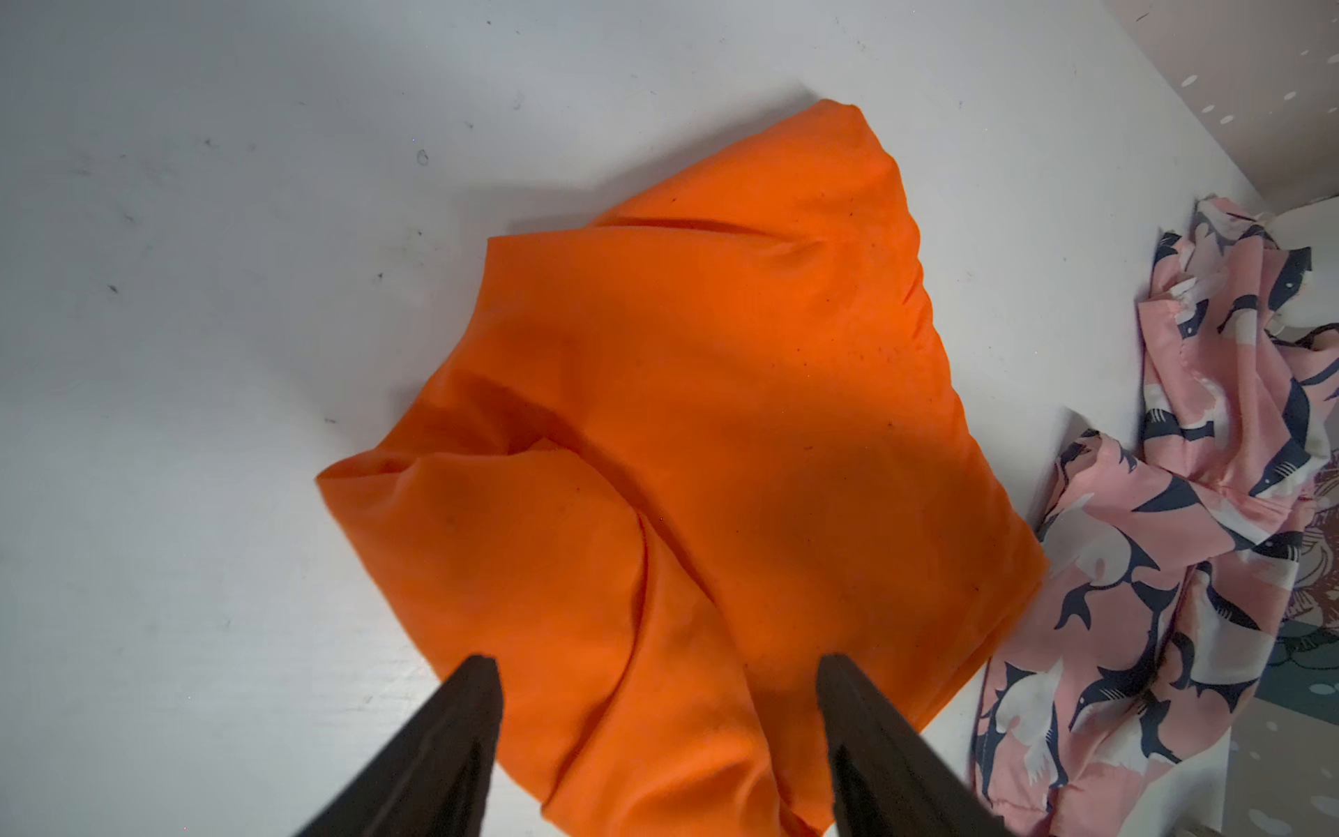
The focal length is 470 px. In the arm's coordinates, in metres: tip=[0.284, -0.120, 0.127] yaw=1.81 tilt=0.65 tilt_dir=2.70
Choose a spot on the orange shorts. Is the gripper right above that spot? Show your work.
Orange shorts: at (709, 404)
Where the gripper would land: (563, 561)
Error right in the image ≈ 0.072 m
Error up in the image ≈ 0.055 m
Image right, in the arm's axes = (cos(yaw), sin(yaw)) = (cos(1.81), sin(1.81)) = (-0.237, 0.972)
Image up, in the arm's axes = (-sin(yaw), cos(yaw)) = (-0.972, -0.237)
Move = error right · image right + error up · image up = 0.072 · (-0.237, 0.972) + 0.055 · (-0.972, -0.237) = (-0.071, 0.057) m
New position = tip + move = (0.284, -0.120) + (-0.071, 0.057) = (0.213, -0.063) m
Distance to move = √((-0.071)² + 0.057²) = 0.091 m
Lined up (within 0.02 m)? 0.091 ≥ 0.02, so no
